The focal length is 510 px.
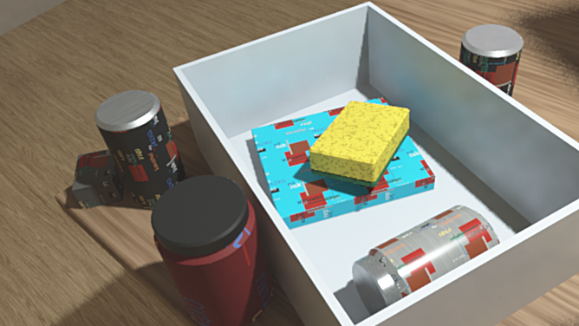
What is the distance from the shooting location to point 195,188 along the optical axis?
0.428 m

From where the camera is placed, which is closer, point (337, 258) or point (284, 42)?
point (337, 258)

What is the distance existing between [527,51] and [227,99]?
0.449 meters

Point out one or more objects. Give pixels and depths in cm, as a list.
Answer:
- sponge (360, 143): 53.0 cm
- can (140, 144): 53.0 cm
- jar (421, 256): 41.5 cm

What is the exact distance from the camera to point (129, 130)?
0.516 m

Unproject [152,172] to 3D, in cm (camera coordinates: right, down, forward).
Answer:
(-14.5, 1.0, 55.6)

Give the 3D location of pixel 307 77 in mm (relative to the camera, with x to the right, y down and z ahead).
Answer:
(23, -111, 668)

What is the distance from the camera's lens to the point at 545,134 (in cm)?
44.6

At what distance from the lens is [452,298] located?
360mm

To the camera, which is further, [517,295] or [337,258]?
[337,258]

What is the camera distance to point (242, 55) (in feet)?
1.987

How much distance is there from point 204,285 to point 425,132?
0.351 m

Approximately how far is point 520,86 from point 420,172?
0.245 m

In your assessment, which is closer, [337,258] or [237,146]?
[337,258]

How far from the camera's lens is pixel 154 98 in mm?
542

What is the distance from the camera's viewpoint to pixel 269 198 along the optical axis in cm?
58.3

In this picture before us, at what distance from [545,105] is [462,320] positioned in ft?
1.237

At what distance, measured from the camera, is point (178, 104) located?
2036 millimetres
